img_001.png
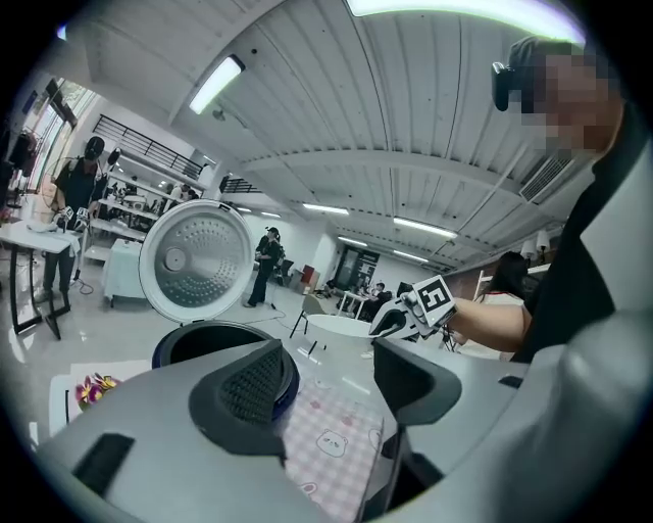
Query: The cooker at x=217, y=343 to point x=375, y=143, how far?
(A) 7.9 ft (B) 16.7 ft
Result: A
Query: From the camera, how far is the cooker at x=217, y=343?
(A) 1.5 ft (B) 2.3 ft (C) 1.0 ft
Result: C
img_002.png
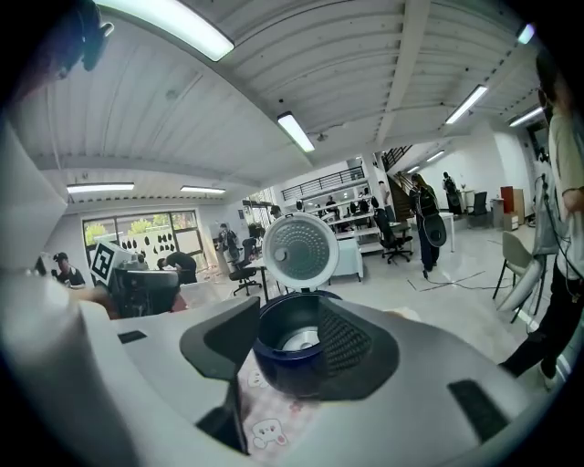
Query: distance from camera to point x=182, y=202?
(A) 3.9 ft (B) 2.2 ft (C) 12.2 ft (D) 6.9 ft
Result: C
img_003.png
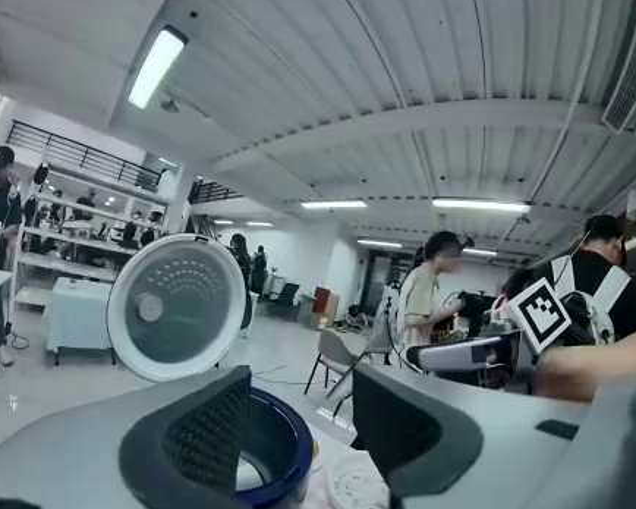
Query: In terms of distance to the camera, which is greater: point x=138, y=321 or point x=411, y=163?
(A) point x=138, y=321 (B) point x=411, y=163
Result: B
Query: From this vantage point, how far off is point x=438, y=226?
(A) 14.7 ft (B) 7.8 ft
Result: A
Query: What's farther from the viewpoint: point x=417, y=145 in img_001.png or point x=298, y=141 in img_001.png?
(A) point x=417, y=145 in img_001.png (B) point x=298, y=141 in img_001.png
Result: B
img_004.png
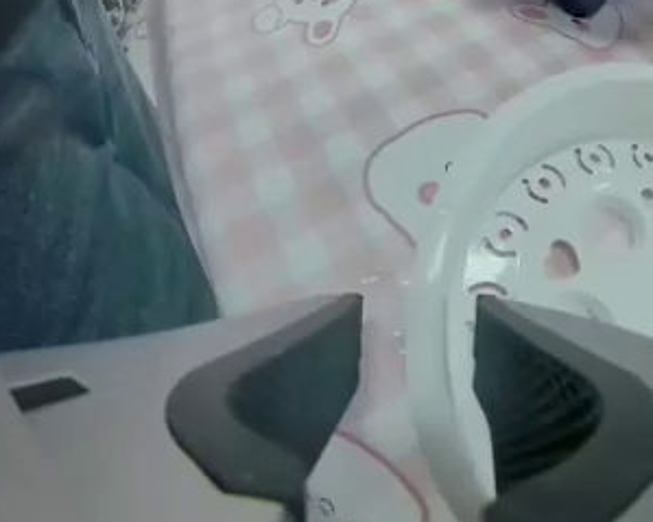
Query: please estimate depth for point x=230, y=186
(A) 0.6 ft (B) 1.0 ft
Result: A
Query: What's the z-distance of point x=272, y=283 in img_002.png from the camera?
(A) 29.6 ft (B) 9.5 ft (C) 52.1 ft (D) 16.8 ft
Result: B
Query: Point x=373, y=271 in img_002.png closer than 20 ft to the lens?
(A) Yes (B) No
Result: A
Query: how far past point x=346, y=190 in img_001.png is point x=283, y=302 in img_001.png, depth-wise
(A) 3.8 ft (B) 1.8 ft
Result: B
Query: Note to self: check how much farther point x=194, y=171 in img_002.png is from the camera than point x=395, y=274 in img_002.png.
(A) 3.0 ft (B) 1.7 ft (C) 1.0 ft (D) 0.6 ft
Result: B
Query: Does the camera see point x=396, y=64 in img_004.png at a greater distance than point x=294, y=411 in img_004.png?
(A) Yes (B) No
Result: A
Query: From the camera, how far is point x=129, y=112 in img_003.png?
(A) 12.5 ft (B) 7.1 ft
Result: B
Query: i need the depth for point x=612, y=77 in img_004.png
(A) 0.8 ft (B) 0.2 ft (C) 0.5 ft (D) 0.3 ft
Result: D
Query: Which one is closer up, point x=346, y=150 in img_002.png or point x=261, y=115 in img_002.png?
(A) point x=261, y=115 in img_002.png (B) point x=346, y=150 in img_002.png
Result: A
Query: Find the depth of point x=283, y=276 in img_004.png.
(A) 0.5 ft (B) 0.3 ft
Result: A
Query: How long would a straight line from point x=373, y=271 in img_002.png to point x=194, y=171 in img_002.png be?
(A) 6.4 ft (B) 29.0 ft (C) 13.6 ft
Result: C
